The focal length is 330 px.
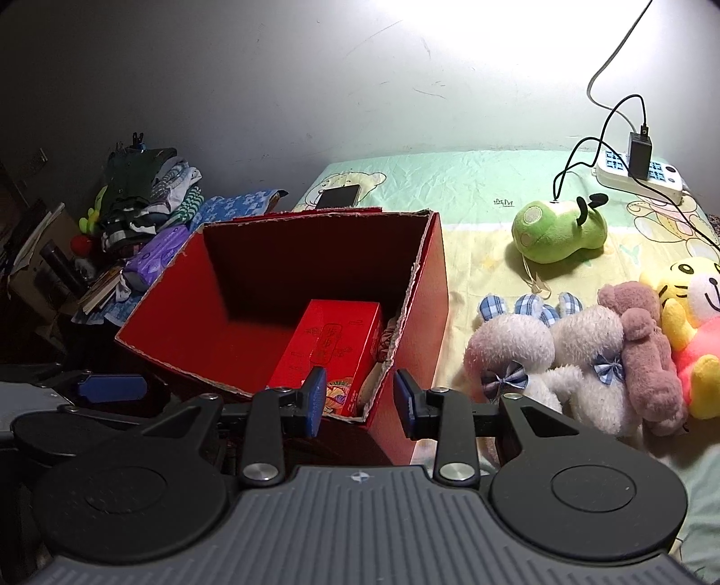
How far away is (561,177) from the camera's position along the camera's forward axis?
1.398ft

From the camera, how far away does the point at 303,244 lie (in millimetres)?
310

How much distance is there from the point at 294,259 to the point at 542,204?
256 mm

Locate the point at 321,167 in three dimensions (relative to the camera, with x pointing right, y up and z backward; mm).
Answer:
(-88, 263, -657)

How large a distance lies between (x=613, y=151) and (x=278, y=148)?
62.8cm

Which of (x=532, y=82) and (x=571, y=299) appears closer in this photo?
(x=571, y=299)

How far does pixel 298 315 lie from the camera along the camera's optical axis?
0.376 meters

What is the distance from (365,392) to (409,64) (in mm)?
502

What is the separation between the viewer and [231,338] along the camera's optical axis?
1.229ft

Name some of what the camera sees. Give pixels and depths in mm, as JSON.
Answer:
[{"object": "bed", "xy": [473, 189], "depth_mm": 454}]

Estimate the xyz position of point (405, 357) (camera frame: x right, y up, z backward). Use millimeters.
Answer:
(24, -35, -190)

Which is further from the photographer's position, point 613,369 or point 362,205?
point 362,205

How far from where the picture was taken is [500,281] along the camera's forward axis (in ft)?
1.074

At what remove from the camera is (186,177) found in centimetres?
64.0

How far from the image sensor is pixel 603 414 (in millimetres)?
172

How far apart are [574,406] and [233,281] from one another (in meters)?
0.375

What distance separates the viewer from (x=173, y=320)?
31.9 cm

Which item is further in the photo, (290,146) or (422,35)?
(290,146)
